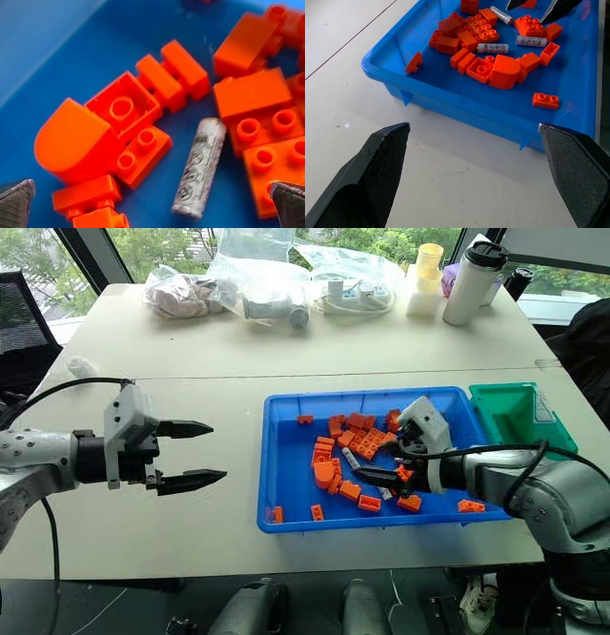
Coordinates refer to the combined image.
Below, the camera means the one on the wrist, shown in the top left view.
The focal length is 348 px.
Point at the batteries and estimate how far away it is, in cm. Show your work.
Position in the image: (198, 168)
Edges: (185, 215), (217, 118)
Size in the image = sqrt((217 - 185)**2 + (215 - 118)**2) = 102 px
Real size ~ 4.8 cm
Depth = focal length * real size / size in the image = 348 * 4.8 / 102 = 16.4 cm
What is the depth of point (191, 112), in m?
0.18
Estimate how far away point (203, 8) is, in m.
0.20
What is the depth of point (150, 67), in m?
0.18
